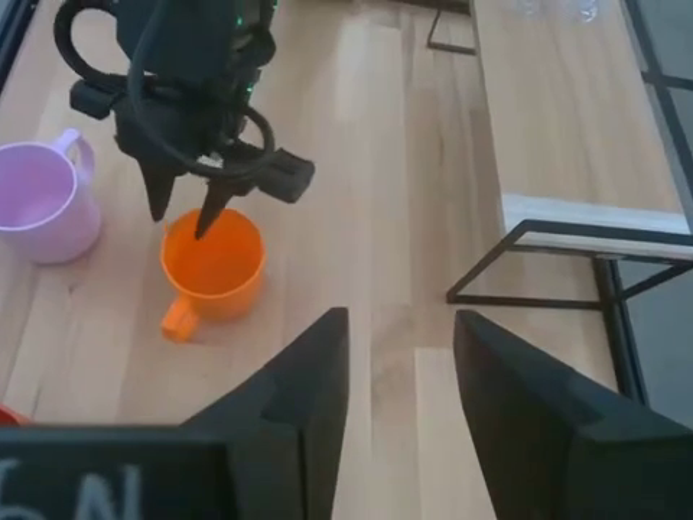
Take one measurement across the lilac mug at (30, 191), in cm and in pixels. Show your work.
Actual size: about 10.7 cm
Opposite edges: (18, 143), (48, 262)
Size in pixels = sqrt((48 - 18)^2 + (262 - 143)^2) = 123 px
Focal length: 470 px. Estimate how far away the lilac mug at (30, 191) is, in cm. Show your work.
Depth = focal length * actual size / size in pixels = 470 * 10.7 / 123 = 40.9 cm
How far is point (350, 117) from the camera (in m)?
0.598
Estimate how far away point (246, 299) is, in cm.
43.4
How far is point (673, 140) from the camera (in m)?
1.942
